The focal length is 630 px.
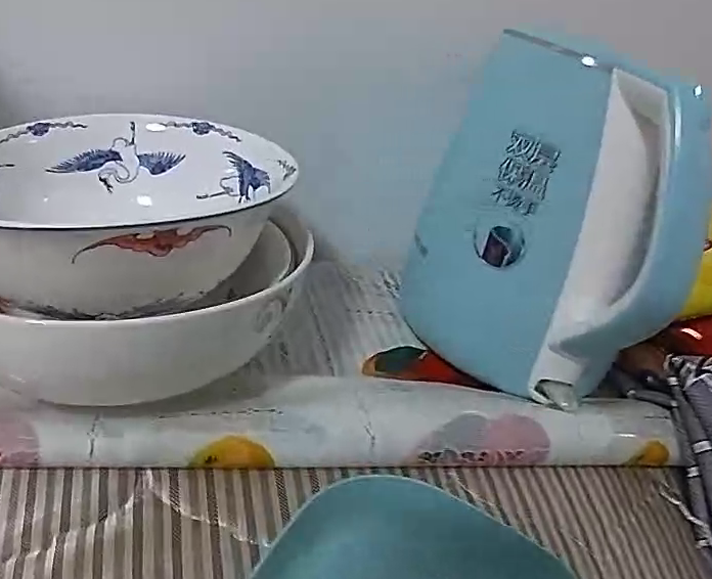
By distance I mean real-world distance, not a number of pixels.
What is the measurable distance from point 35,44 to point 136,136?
8.6 centimetres

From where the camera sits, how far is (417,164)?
438 millimetres

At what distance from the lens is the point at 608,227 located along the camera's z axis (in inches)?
11.70

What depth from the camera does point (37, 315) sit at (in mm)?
233

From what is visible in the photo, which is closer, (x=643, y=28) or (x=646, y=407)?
(x=646, y=407)

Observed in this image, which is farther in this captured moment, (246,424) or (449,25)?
(449,25)

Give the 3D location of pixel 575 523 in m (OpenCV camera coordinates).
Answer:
(0.119, 0.111, 0.298)

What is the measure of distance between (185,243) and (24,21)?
0.677ft

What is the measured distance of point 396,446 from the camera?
28.1 centimetres

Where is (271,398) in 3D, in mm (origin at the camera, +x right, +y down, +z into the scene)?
(-39, 51, 289)

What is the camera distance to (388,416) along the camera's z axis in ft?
0.941

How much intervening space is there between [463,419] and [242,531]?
0.120 metres

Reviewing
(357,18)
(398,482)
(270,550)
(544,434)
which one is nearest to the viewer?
(270,550)

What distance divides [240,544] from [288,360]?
12.5 centimetres

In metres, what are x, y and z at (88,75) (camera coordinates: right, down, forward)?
(-0.148, -0.139, 0.342)

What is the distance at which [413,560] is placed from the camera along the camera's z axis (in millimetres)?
240

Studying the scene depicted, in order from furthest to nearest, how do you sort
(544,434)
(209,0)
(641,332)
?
(209,0) > (544,434) > (641,332)

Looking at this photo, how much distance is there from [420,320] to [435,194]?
7.6 cm

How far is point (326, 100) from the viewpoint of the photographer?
1.308ft

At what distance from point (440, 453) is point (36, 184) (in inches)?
10.25

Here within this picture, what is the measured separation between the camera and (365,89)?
1.317 ft

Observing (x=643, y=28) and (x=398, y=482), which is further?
(x=643, y=28)

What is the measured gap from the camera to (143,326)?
0.697ft
